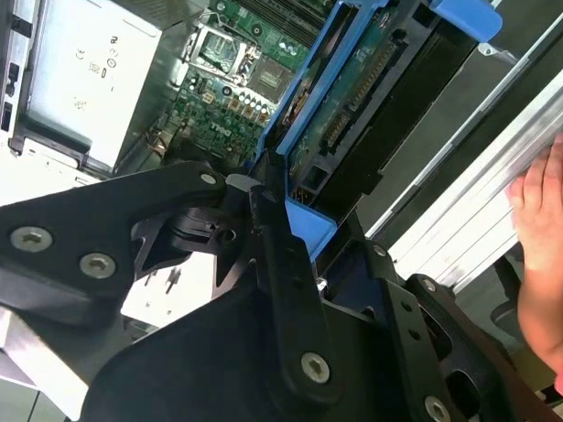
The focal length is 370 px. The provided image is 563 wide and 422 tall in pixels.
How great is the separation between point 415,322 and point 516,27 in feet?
1.09

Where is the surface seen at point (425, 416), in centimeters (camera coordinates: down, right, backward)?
(3.7, 2.6, -6.6)

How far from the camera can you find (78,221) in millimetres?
73

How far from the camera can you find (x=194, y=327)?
0.07 meters

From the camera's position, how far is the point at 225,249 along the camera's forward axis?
10.9cm

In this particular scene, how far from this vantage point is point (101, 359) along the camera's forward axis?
62 mm

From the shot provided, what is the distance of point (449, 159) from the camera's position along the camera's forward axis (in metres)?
0.29

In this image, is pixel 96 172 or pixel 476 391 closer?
pixel 476 391

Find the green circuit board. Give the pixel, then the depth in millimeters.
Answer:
(334, 100), 125 millimeters

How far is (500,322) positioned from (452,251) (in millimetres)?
312

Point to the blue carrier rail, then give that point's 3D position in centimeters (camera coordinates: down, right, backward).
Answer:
[297,129], at (-3.3, 0.6, -14.8)

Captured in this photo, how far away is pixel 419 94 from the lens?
4.36 inches

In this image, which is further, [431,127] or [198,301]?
[198,301]

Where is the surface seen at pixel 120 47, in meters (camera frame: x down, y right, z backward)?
(-0.122, -0.119, -0.267)

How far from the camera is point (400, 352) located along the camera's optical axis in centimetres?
7.7

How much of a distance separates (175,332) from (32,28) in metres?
0.29

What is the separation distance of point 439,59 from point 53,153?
310mm

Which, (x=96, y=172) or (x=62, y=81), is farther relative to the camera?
(x=96, y=172)

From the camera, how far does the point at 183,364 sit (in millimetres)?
61
